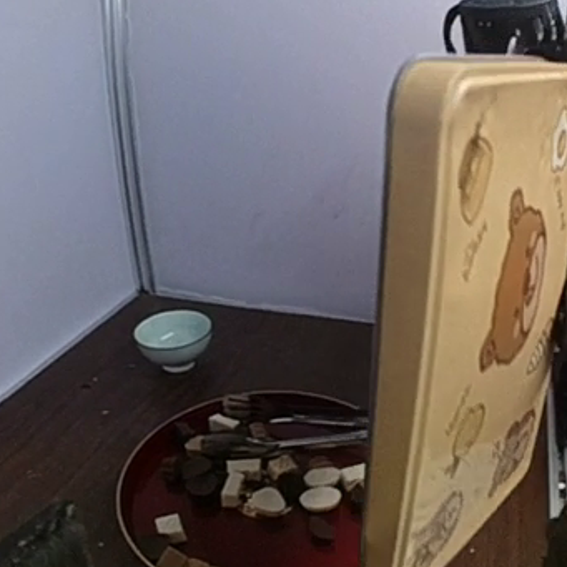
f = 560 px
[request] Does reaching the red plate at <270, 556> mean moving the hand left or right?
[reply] Left
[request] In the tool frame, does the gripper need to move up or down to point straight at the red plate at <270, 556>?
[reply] Down
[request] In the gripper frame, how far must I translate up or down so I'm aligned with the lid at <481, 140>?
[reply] 58 mm up
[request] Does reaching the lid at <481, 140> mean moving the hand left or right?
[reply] Right
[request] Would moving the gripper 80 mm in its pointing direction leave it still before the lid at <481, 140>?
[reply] No
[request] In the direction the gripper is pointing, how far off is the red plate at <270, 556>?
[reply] 240 mm
